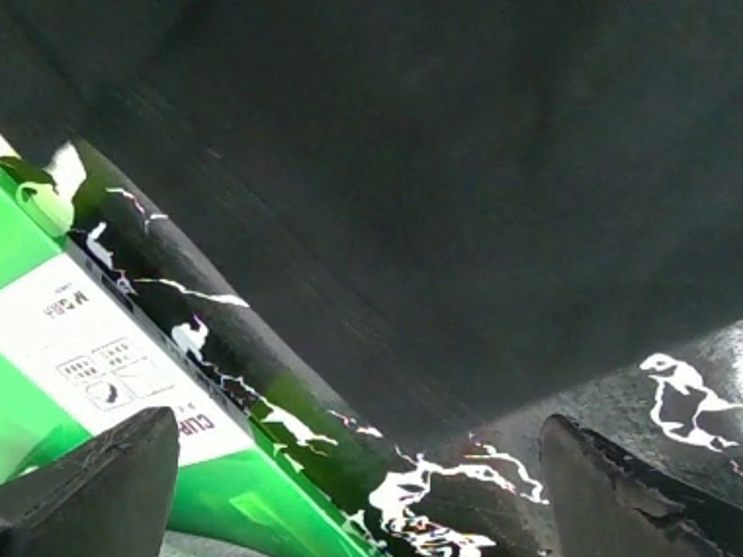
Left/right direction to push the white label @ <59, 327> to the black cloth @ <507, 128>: right.
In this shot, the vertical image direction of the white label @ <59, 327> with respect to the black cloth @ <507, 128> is down.
